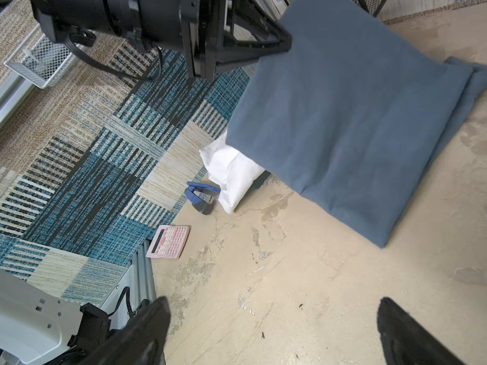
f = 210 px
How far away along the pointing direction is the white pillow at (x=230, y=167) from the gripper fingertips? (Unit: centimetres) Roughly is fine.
33 centimetres.
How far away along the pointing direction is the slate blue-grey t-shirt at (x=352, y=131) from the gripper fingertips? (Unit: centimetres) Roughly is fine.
18 centimetres.
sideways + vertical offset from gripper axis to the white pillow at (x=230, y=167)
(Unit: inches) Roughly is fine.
3 inches to the left, 3 inches down.
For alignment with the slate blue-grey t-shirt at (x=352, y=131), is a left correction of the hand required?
Nope.
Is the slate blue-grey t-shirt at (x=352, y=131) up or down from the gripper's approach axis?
Up.
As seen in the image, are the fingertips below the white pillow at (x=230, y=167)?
Yep.
